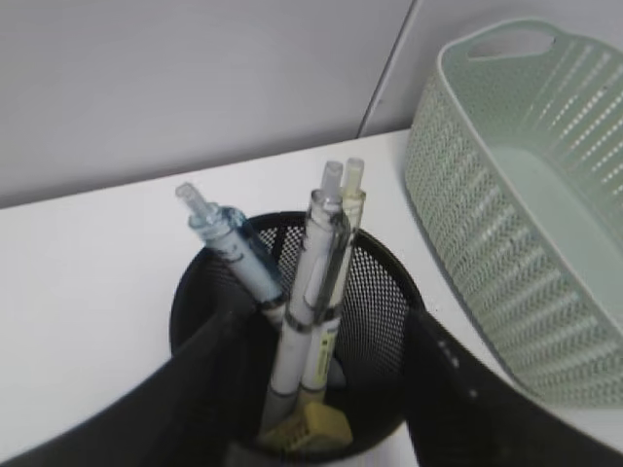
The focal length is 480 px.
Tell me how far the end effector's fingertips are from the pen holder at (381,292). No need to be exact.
7cm

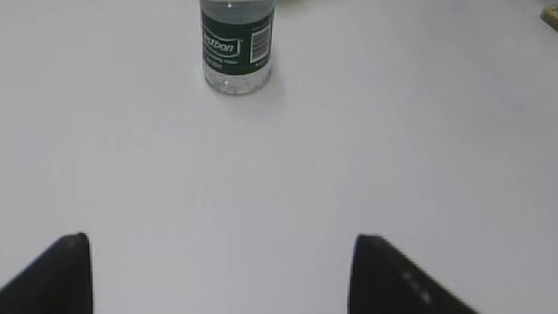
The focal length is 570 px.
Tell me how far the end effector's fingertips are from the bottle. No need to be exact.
32cm

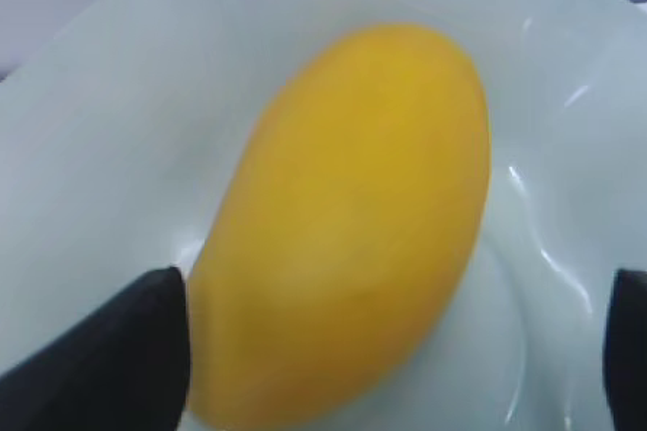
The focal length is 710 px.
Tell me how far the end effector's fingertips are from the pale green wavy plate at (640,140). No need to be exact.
11cm

